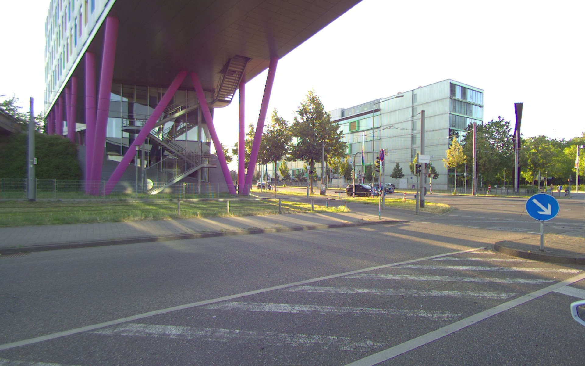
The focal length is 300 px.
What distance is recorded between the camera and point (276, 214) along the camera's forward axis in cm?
1357

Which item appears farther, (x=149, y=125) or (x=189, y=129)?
(x=189, y=129)

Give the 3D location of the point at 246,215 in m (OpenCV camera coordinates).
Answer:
(-2.11, 1.27, 13.13)

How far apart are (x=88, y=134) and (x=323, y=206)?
2112 cm

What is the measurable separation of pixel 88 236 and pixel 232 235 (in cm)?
376

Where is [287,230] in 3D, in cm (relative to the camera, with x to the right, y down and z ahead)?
(-25, 149, 1027)

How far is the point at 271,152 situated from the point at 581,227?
1549 inches

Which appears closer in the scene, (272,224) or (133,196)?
(272,224)

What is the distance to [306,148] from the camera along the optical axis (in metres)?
37.7

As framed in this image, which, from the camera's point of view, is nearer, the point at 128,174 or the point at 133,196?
the point at 133,196

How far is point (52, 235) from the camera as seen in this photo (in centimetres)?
791

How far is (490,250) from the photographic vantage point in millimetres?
7164

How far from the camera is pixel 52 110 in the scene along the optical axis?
47287mm

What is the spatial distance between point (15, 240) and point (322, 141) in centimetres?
3459

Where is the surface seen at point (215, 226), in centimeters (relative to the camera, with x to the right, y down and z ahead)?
(-269, 134, 1018)

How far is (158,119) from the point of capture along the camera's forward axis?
2913cm

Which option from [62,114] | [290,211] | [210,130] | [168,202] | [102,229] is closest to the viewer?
[102,229]

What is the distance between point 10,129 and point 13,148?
4036mm

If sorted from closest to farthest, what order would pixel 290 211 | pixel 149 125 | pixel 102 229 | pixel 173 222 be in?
pixel 102 229, pixel 173 222, pixel 290 211, pixel 149 125

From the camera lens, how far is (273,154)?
4818 cm

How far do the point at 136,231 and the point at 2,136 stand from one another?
3292cm

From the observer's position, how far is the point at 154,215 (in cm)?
1188

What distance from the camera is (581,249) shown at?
6715mm
